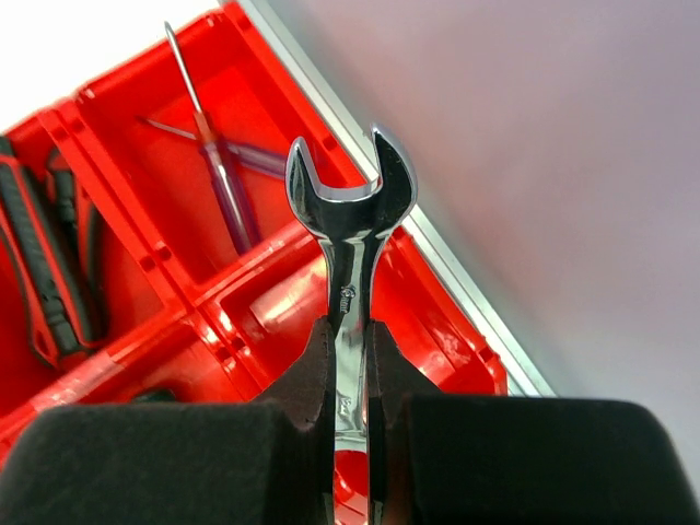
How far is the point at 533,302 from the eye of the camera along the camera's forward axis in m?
0.290

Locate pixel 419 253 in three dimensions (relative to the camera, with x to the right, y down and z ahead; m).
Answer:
(0.038, -0.007, 0.253)

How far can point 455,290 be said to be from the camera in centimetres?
33.9

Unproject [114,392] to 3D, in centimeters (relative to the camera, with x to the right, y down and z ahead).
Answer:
(-15.7, 8.2, 27.7)

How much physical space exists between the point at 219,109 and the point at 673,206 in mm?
291

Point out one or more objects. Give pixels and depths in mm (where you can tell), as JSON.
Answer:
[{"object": "red bin", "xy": [279, 109]}, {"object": "silver wrench", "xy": [350, 212], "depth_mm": 113}]

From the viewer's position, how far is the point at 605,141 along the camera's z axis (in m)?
0.163

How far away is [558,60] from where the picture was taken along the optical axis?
6.26 inches

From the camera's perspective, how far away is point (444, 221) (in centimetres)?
32.7

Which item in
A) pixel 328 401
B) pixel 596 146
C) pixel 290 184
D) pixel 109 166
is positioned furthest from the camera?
pixel 109 166

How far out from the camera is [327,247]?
11.9 centimetres

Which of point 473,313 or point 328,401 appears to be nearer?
point 328,401

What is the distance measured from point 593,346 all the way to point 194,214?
0.281 meters

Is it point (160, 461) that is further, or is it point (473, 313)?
point (473, 313)

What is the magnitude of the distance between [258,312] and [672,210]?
9.87 inches

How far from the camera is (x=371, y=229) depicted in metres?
0.116

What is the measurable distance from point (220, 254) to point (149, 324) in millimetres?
92

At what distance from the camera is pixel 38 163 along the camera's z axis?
278mm
